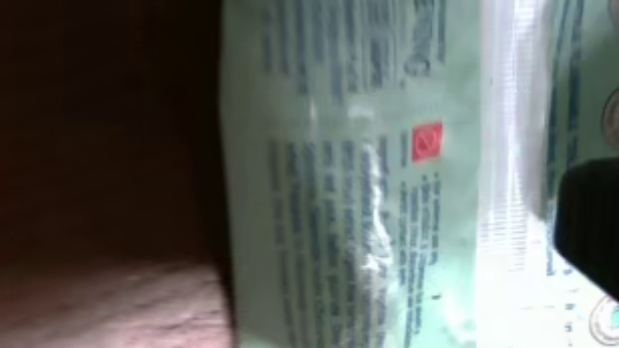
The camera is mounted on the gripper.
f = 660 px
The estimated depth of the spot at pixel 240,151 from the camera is 0.09m.
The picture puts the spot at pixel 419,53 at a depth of 0.09m.
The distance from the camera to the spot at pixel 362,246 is 0.09m.
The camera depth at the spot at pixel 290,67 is 0.08m.
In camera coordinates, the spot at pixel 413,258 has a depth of 0.10m.
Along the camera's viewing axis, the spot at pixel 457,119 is 0.09m out.
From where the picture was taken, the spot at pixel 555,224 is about 0.10m away.
